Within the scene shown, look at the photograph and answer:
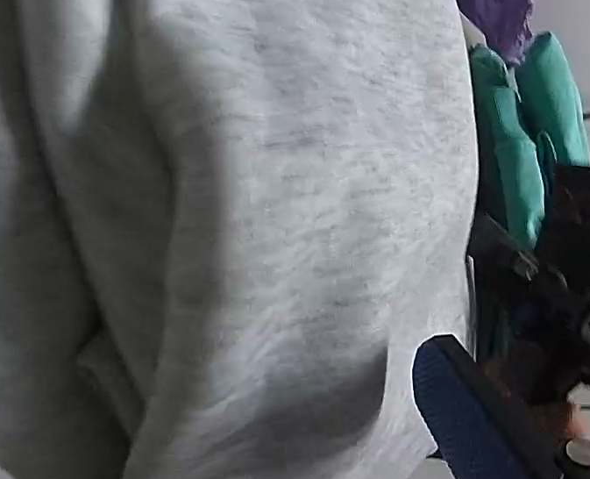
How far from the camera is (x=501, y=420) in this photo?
87mm

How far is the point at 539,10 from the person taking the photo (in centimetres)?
135.2

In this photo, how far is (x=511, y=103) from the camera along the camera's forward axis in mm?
506

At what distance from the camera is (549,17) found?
1.347m

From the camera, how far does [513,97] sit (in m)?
0.510
